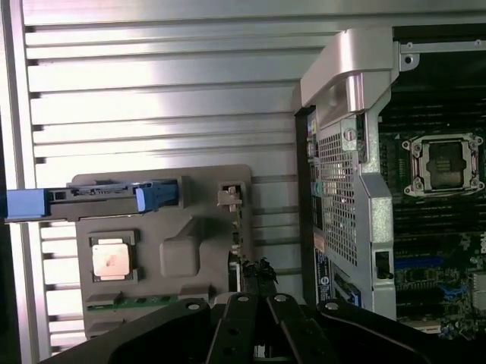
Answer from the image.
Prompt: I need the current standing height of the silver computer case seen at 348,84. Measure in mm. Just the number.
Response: 168

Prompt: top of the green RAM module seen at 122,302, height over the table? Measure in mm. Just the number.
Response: 37

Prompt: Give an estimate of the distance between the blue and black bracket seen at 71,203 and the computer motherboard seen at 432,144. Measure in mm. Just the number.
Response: 388

